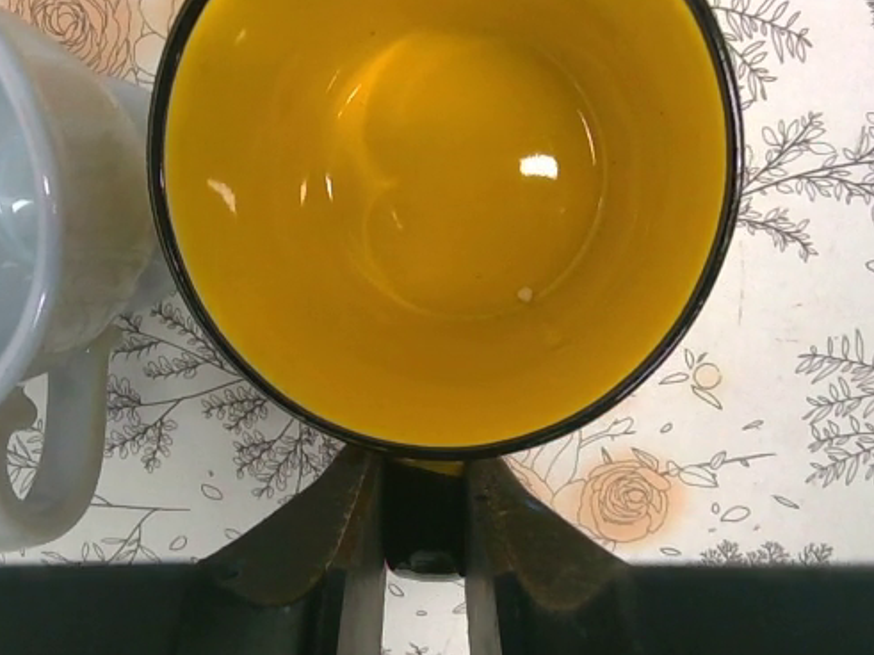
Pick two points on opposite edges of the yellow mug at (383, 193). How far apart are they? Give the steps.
Real size ~ 8.7 cm
Opposite edges: (152, 193), (737, 193)
Apparent size = 737 - 152 = 585 px
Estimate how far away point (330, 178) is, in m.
0.154
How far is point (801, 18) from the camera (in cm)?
17.9
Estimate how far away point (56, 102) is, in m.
0.104
